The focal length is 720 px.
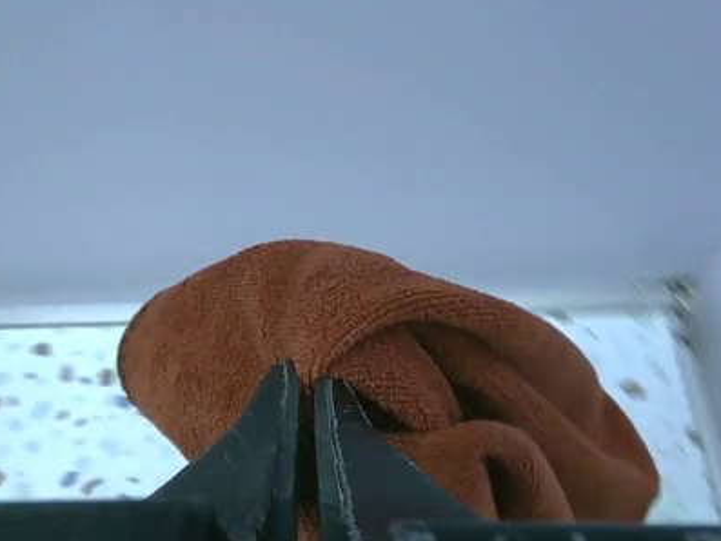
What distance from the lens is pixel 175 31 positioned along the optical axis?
0.454 m

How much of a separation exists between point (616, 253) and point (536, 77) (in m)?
0.239

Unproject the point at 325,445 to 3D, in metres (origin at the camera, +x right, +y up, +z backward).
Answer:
(-0.005, -0.024, -0.098)

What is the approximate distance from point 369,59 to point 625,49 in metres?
0.166

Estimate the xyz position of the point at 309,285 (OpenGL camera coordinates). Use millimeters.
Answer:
(-10, -3, -141)

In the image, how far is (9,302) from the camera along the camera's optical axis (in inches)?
27.82

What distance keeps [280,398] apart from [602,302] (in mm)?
620

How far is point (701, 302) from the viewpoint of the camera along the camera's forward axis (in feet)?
2.255

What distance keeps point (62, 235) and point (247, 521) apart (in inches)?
24.44

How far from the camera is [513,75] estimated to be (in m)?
0.495

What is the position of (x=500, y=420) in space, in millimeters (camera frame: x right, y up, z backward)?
(29, -31, -151)

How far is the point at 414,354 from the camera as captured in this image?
0.138m

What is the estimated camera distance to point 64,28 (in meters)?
0.448

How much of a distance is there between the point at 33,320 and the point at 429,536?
0.744 m

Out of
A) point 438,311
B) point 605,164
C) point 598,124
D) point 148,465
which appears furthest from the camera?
point 148,465

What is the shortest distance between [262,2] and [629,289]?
17.61 inches

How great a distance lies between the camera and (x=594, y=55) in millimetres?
482

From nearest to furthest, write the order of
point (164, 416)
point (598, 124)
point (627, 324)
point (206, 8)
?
point (164, 416) → point (206, 8) → point (598, 124) → point (627, 324)

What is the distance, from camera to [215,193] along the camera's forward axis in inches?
23.17

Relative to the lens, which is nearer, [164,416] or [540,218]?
[164,416]

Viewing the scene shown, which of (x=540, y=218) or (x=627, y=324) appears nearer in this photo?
(x=540, y=218)

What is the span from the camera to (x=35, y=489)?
0.599 metres

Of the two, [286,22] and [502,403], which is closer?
[502,403]
